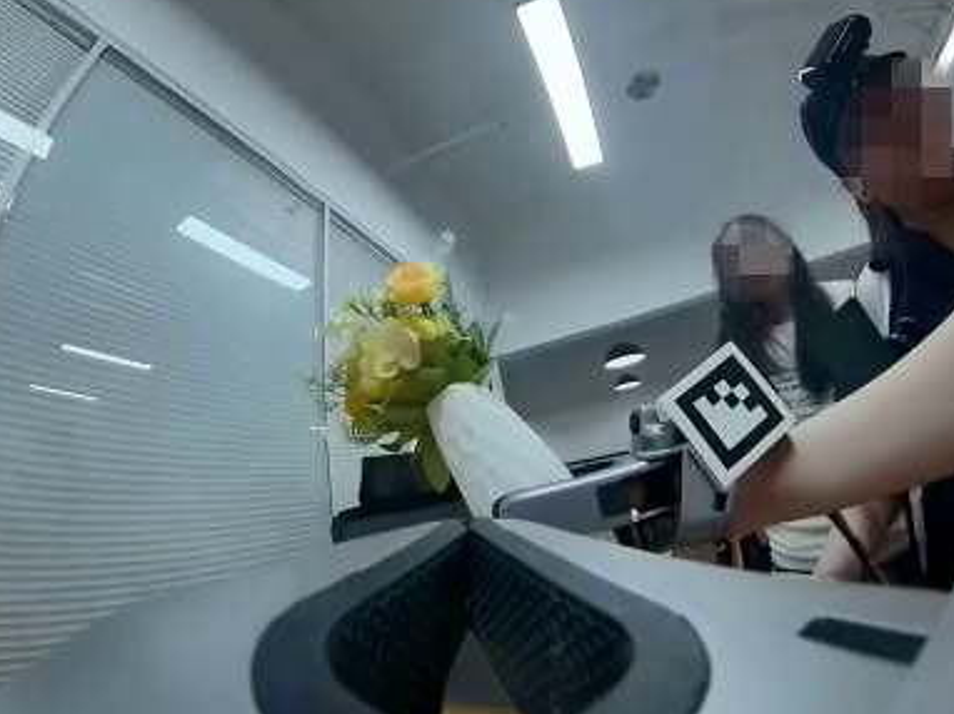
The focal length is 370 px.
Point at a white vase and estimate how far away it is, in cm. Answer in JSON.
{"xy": [490, 448], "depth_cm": 23.7}
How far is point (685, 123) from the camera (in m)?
2.868
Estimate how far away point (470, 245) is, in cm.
360.8
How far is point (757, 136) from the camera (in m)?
2.844
